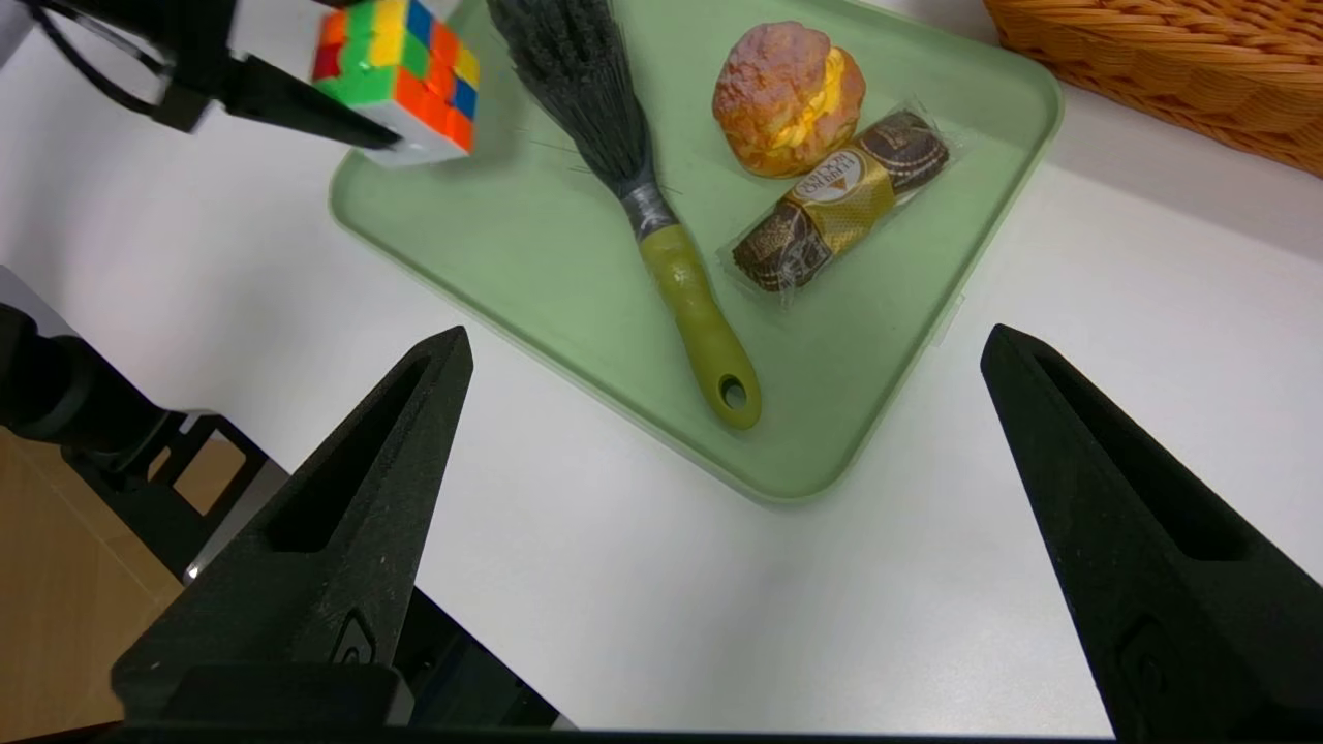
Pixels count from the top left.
For a two-finger grasp, how wide is the chocolate snack at pixel (810, 228)? Roughly is fine. Say it as you would aloud.
=> Four centimetres
What is the longest measurement of the chocolate snack at pixel (810, 228)? Roughly is fine. Say it as you would aloud.
=> Eleven centimetres
which one is more distant the chocolate snack at pixel (810, 228) or the tray at pixel (498, 223)
=> The tray
